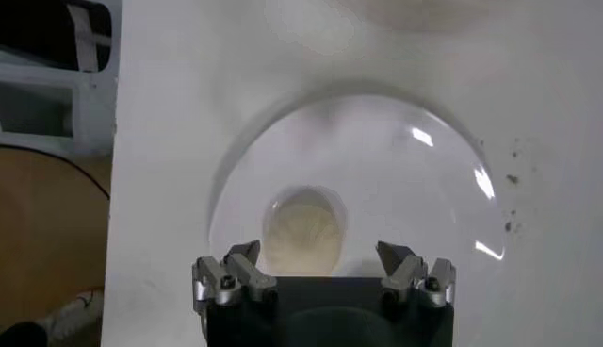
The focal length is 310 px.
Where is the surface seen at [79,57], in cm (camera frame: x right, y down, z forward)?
(-55.9, -28.9, 75.7)

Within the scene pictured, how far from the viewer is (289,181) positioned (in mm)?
324

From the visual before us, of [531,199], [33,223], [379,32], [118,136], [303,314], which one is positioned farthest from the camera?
[33,223]

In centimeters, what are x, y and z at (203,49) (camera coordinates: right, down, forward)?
(-10.6, -13.0, 31.9)

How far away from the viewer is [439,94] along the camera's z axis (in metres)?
0.349

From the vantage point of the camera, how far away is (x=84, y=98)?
78.2 cm

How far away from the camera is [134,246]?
315 millimetres

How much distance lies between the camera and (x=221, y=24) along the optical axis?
32.1 centimetres

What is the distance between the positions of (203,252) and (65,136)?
0.745m

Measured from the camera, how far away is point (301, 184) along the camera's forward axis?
32.7cm

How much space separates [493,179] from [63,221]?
1.179 metres

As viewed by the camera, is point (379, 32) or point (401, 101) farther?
point (379, 32)

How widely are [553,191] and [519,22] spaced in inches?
8.07

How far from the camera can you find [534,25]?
0.359m

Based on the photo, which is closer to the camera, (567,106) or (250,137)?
(250,137)

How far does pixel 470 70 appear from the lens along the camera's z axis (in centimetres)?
35.2

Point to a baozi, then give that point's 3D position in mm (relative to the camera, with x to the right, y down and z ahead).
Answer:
(303, 231), at (-1, 52, 285)

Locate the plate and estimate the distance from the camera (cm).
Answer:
[405,178], 34.1 cm

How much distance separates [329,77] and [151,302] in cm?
30.2
